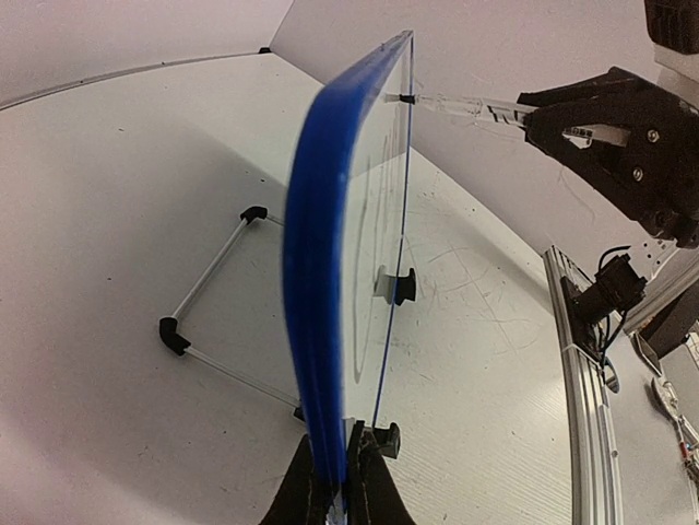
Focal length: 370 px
Camera-wise, the spot at <522, 175> or the spot at <532, 41>, which is closer?
=> The spot at <532, 41>
Camera-wise, the spot at <443, 124> or the spot at <245, 205>, which is closer?
=> The spot at <245, 205>
Camera-wise, the spot at <38, 237> or the spot at <642, 395>, which is closer?
=> The spot at <38, 237>
From the camera, how far is the spot at <544, 42> in inches?
=> 20.7 in
